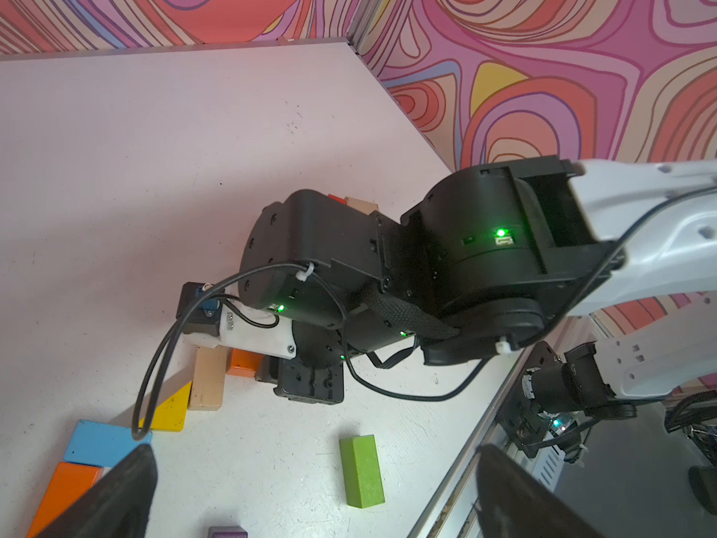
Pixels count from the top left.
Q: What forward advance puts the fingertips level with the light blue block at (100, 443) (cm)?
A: 11.4 cm.
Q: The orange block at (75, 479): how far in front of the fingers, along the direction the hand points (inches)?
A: 3.7 in.
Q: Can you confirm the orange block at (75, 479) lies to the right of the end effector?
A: No.
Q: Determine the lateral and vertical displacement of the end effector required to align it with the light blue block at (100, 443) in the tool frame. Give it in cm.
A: Left: 17.1 cm / down: 14.1 cm.
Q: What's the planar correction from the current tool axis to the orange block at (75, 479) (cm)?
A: Left: 18.1 cm / down: 15.1 cm.
